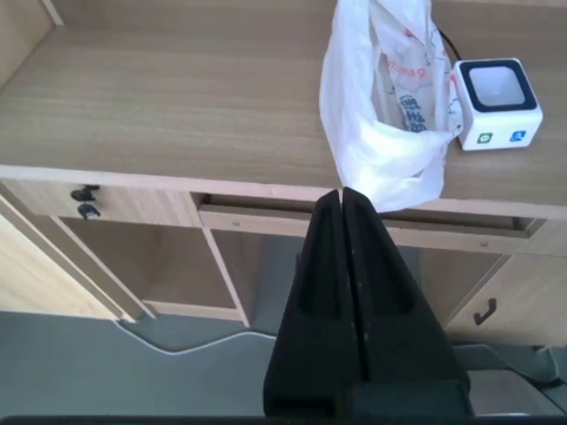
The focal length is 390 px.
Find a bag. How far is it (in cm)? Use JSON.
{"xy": [388, 102], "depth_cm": 58.0}
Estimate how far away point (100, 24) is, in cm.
71.7
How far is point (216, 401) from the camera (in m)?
1.052
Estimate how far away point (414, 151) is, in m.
0.420
